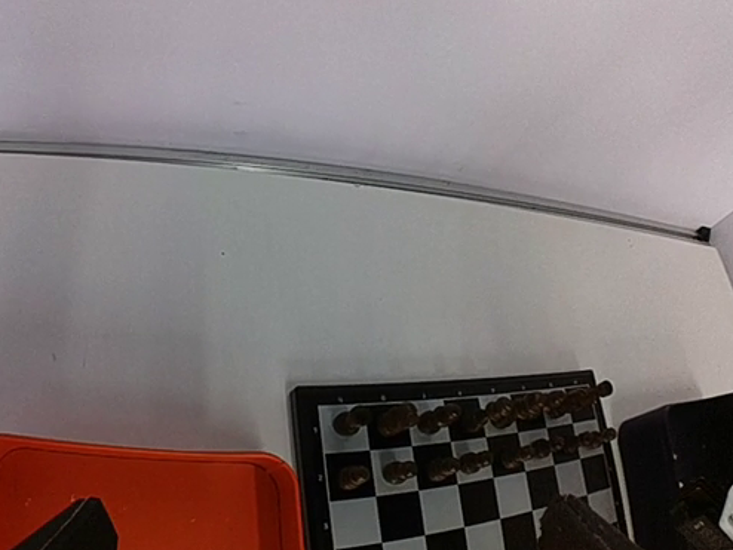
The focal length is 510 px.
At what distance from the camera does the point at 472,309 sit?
43.5cm

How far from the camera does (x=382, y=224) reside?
0.443 m

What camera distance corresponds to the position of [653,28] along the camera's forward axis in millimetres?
365

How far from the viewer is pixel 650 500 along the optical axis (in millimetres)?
378

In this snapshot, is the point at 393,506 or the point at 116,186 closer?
the point at 393,506

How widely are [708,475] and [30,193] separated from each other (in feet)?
2.381

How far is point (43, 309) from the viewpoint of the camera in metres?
0.297

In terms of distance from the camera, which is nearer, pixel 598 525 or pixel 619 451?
pixel 598 525

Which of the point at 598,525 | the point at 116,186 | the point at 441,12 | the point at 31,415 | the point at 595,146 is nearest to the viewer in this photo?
the point at 598,525

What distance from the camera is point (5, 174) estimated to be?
329 mm

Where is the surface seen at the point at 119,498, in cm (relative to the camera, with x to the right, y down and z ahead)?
(-14.8, 13.7, 26.0)

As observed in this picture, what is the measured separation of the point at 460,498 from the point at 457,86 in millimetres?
329

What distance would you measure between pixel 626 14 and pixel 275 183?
1.115ft

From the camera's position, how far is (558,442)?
35.4cm

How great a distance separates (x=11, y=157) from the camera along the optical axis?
1.107ft

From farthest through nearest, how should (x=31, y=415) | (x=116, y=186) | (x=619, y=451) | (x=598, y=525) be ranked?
(x=619, y=451), (x=116, y=186), (x=31, y=415), (x=598, y=525)

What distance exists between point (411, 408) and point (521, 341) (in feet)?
0.562

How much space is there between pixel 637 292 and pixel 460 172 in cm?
25.9

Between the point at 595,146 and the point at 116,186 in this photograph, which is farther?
the point at 595,146

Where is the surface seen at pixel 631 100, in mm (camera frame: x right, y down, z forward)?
(272, -176, 446)

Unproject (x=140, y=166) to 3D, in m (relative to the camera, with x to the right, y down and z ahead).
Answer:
(-0.185, -0.090, 0.380)

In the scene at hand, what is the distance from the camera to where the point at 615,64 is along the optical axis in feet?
1.317

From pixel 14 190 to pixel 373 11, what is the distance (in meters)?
0.310
